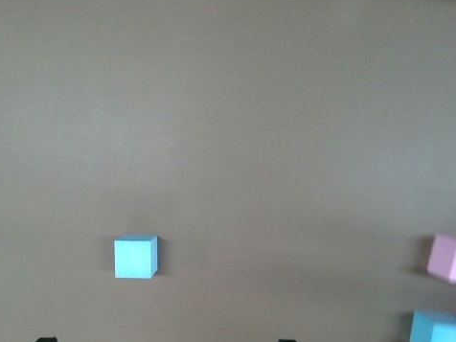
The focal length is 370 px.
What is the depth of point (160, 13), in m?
0.605
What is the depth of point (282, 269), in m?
0.639
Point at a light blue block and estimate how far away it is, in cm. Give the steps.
Pixel: (135, 250)
Edges: (115, 256), (157, 256)
Apparent size = 157 - 115 = 42 px
True size ≈ 6.8 cm
Depth = focal length · true size / apparent size = 370 · 6.8 / 42 = 59.9 cm
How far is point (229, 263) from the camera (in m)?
0.645
